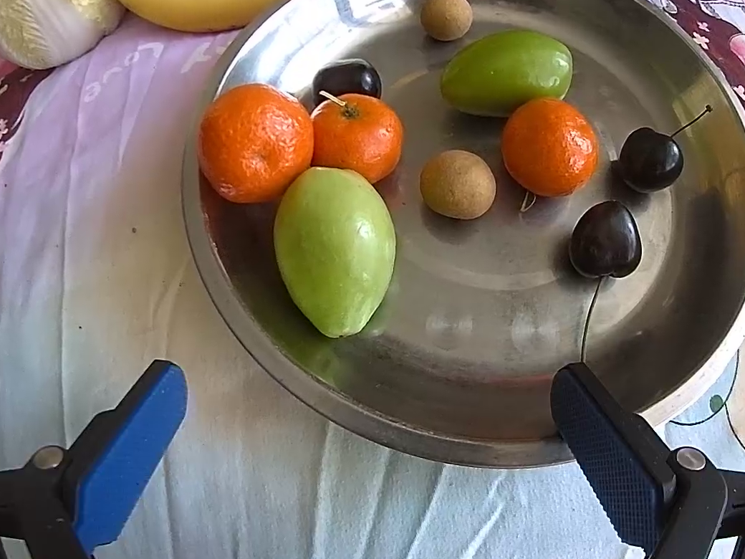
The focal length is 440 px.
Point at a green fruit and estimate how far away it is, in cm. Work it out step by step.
Position in the image: (334, 236)
Endpoints: (326, 335), (340, 169)
Span in pixels = √((340 - 326)² + (335 - 169)²) = 167 px
Actual span ≈ 5.3 cm
Distance = focal length · actual span / span in pixels = 440 · 5.3 / 167 = 14.0 cm
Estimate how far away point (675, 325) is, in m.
0.129
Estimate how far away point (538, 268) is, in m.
0.155
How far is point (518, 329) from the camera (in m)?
0.146
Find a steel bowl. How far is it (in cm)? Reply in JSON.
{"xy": [482, 313], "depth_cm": 15.1}
